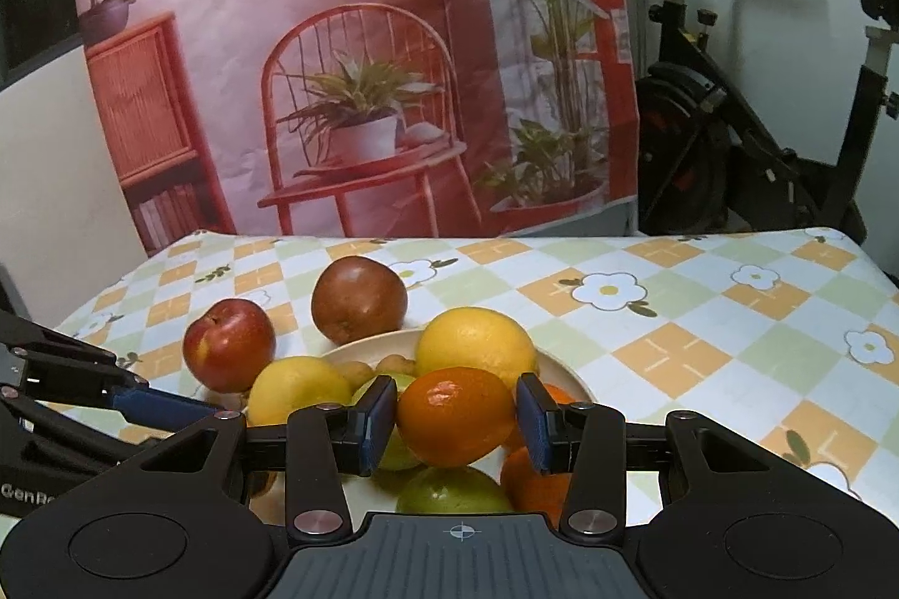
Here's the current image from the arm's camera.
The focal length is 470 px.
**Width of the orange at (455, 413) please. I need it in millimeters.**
Around 35 millimeters, I'd say.

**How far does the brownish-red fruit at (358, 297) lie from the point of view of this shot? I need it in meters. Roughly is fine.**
I'd say 0.30 meters.

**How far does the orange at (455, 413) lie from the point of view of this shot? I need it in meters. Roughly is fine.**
Roughly 0.13 meters from the viewpoint.

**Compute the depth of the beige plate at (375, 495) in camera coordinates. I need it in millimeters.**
I'd say 203 millimeters.

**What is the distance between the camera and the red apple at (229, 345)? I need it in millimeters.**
269 millimeters, roughly.

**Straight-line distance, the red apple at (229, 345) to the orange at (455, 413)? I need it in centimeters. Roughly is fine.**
roughly 20 centimeters

